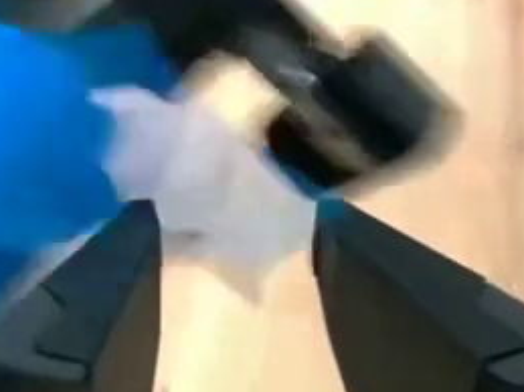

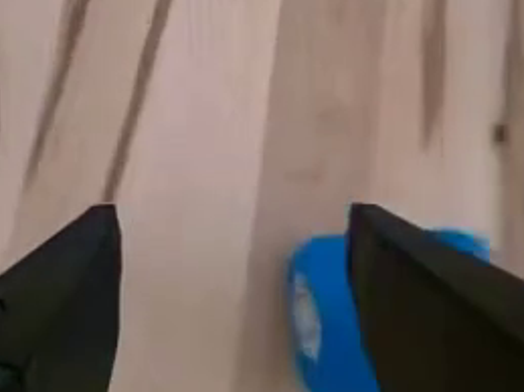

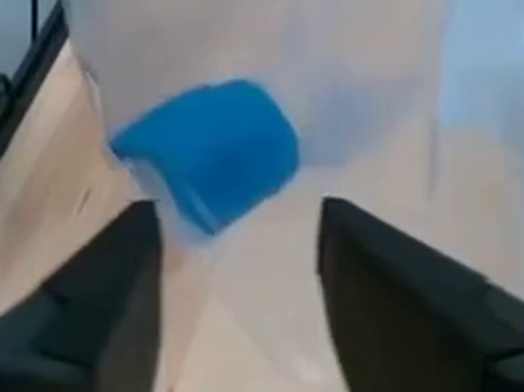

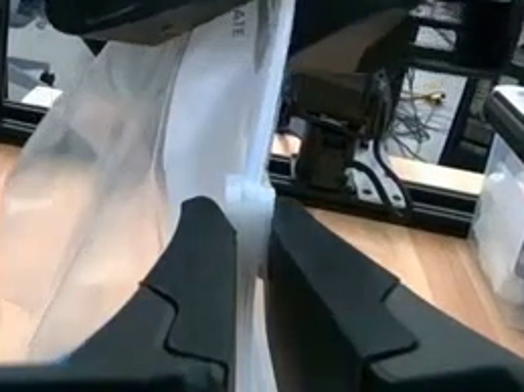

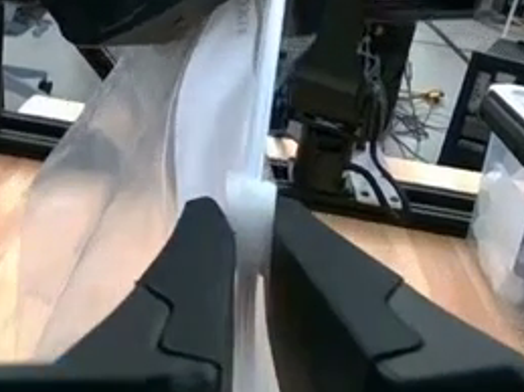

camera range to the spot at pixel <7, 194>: 60.0 cm.
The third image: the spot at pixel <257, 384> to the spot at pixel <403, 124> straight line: 18.0 cm.
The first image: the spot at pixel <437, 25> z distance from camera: 46.4 cm.
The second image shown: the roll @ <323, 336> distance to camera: 21.1 cm.
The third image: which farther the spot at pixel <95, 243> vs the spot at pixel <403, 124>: The spot at pixel <403, 124>.
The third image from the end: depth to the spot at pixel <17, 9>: 126.2 cm.
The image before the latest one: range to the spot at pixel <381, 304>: 7.4 cm.
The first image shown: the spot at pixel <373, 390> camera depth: 8.9 cm.
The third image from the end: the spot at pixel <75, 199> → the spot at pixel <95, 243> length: 29.9 cm.
